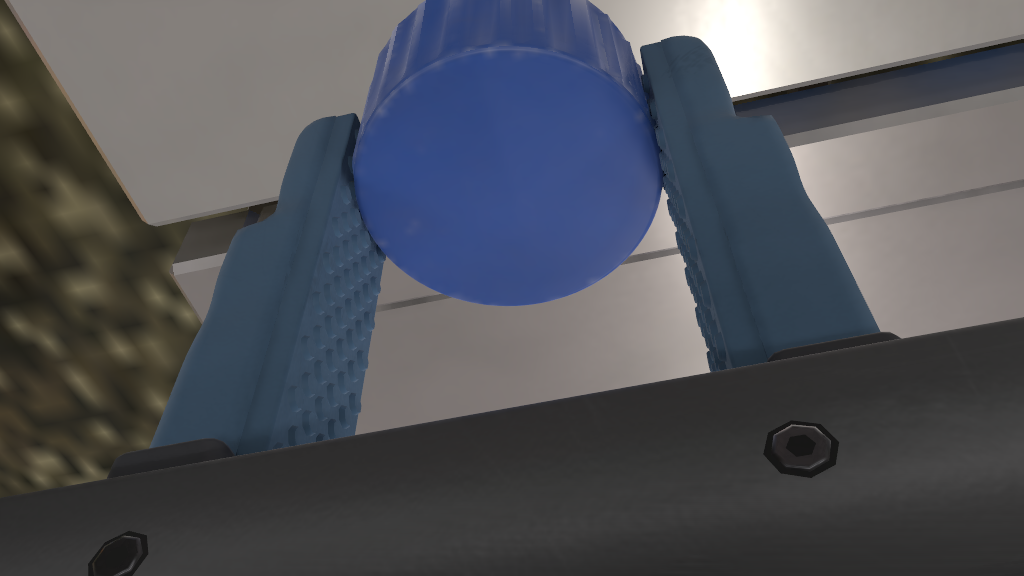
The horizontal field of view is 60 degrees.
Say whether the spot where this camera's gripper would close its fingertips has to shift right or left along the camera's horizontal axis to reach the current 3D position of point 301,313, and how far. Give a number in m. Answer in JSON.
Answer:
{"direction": "left", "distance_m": 0.025}

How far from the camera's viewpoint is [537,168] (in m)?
0.132

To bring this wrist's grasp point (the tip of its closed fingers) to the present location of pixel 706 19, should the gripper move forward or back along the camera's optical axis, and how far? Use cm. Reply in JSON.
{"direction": "forward", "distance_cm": 20.3}

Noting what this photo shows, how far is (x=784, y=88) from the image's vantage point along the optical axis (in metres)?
0.376

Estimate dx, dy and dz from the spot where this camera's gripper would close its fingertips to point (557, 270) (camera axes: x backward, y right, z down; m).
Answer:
(0.006, 0.008, 0.024)

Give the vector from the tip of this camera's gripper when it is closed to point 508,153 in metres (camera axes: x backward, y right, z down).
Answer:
(0.020, 0.000, 0.007)

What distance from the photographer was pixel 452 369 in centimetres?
47.7

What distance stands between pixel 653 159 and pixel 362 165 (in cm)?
4.3

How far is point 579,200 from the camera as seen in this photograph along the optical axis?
5.34 inches

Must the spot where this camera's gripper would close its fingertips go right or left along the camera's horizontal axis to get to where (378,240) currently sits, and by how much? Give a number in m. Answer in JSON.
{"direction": "left", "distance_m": 0.021}

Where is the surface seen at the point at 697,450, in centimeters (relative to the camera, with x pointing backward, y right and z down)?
(-6.1, 1.3, 1.1)

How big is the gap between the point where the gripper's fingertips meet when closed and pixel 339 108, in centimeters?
24.3

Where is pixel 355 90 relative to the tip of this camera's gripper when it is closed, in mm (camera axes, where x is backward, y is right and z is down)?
(-221, -65, -56)

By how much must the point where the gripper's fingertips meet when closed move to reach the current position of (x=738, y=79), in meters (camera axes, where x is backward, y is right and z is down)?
(-0.219, 0.095, -0.060)

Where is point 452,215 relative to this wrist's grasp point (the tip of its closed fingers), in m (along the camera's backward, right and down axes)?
(0.013, -0.009, 0.016)

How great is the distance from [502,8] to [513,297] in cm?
4.6

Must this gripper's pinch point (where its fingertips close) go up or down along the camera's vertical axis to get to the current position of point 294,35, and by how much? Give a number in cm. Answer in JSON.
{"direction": "up", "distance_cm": 7.5}

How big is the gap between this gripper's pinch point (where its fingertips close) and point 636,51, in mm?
228

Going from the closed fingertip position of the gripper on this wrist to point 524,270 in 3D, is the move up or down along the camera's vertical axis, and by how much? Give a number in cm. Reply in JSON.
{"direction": "down", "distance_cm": 2.4}

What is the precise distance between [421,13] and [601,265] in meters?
0.049
